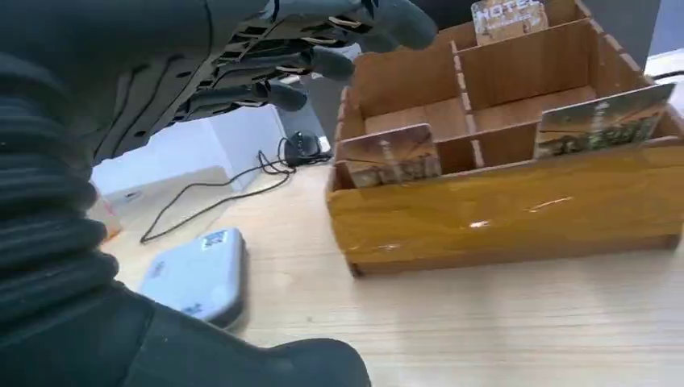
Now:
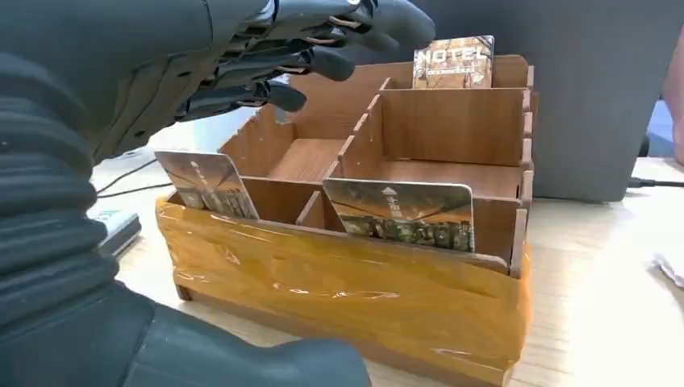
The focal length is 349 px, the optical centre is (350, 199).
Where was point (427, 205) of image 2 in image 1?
[630, 109]
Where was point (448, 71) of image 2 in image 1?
[508, 22]
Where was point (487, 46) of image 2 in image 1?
out of view
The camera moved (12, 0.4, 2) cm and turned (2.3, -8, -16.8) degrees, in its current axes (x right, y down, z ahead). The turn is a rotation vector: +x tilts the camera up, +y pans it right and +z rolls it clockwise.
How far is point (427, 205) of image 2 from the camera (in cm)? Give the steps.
Same point in image 1: (630, 109)
Lens distortion: small
Without the rotation = (630, 109) rotated by (-2.3, 8, 16.8) degrees = (733, 216)
Disparity in x = 733 − 427 = 306 px
Pixels from centre = 733 − 350 = 383 px
Depth = (focal length × move right − pixels from centre × move ahead) / disparity = (349 × 12 − 383 × 2) / 306 = (4188 − 766) / 306 = 3422 / 306 = 11.2 cm
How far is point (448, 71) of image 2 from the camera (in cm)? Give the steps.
Same point in image 1: (508, 22)
Lens distortion: small
Without the rotation = (508, 22) rotated by (-2.3, 8, 16.8) degrees = (614, 88)
Disparity in x = 614 − 448 = 166 px
Pixels from centre = 614 − 350 = 264 px
Depth = (focal length × move right − pixels from centre × move ahead) / disparity = (349 × 12 − 264 × 2) / 166 = (4188 − 528) / 166 = 3660 / 166 = 22.0 cm
